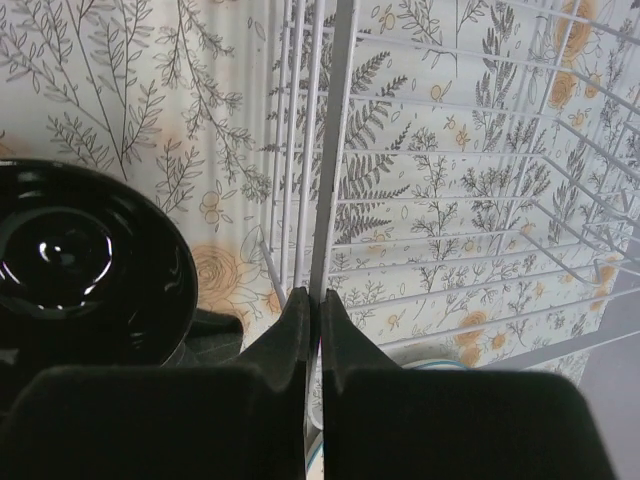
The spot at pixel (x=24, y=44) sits 16.2cm from the camera.
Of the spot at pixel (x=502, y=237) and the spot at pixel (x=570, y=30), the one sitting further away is the spot at pixel (x=502, y=237).
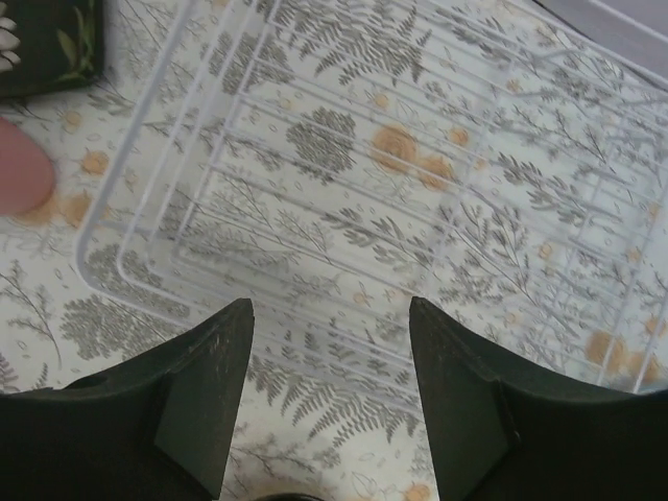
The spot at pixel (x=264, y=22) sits 33.4cm from the camera.
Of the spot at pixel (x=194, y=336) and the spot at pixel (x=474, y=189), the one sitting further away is the spot at pixel (x=474, y=189).
